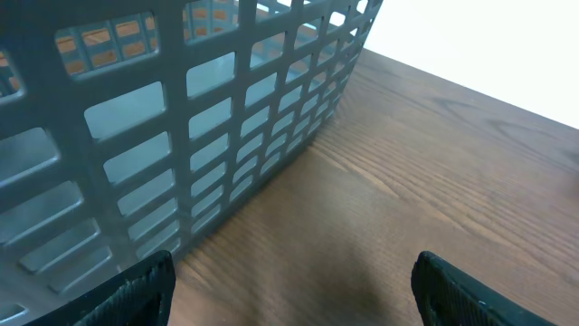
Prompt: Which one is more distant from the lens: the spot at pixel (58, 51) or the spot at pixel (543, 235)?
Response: The spot at pixel (543, 235), it's more distant.

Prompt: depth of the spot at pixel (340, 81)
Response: The depth is 0.272 metres.

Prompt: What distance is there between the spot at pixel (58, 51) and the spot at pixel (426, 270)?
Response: I'd say 0.113 metres.

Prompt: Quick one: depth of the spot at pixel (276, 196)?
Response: Depth: 0.290 metres.

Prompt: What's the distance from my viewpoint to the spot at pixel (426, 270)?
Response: Roughly 0.085 metres.

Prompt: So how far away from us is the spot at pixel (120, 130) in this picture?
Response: I'd estimate 0.101 metres.

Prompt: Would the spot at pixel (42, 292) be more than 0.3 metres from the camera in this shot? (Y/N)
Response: N

